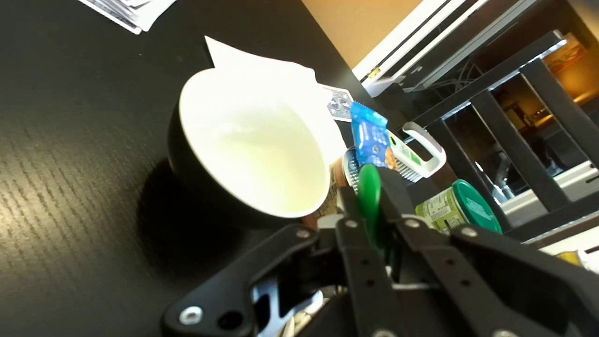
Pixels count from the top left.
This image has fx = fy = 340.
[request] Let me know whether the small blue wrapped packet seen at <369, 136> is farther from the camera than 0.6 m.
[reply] nope
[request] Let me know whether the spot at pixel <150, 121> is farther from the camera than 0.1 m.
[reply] yep
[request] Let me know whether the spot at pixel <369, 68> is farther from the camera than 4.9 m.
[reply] nope
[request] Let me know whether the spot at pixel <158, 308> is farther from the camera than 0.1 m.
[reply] yep
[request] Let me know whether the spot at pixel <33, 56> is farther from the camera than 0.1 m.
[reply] yep
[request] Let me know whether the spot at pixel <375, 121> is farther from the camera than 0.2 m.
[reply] yep
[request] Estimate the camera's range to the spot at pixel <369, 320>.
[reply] about 0.073 m
